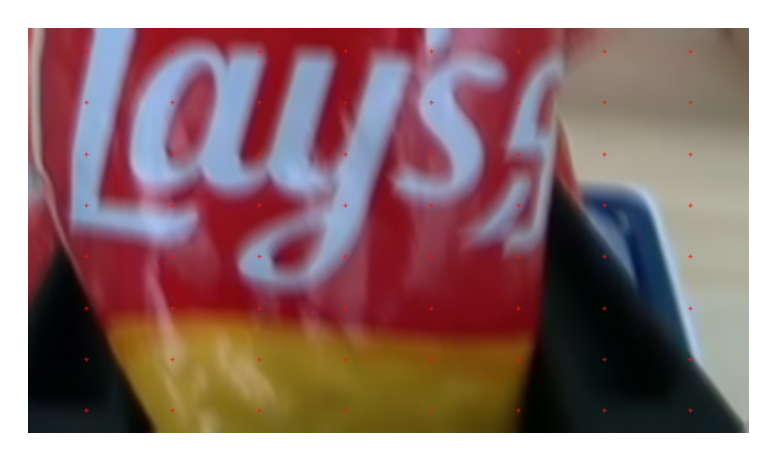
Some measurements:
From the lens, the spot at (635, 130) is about 52.6 cm away.
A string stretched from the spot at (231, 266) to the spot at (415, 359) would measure 1.8 cm.
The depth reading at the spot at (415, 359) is 7.5 cm.
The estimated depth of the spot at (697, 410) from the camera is 8.3 cm.
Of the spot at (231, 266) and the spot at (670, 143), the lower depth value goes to the spot at (231, 266).
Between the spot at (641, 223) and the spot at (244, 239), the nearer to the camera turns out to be the spot at (244, 239).
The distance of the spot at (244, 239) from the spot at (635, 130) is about 48.4 cm.
